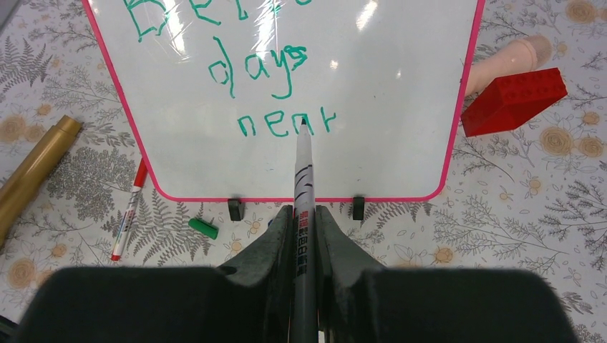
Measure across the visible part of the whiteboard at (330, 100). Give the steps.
Actual size ≈ 34.5 cm
Opposite edges: (122, 100), (461, 100)
Apparent size = 461 − 122 = 339 px
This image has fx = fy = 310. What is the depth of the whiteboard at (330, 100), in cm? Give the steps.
Depth = focal length × actual size ÷ apparent size = 310 × 34.5 ÷ 339 = 31.5 cm
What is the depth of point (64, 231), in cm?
42.2
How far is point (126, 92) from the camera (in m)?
0.320
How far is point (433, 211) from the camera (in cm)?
38.6
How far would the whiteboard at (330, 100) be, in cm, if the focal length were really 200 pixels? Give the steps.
Depth = focal length × actual size ÷ apparent size = 200 × 34.5 ÷ 339 = 20.4 cm
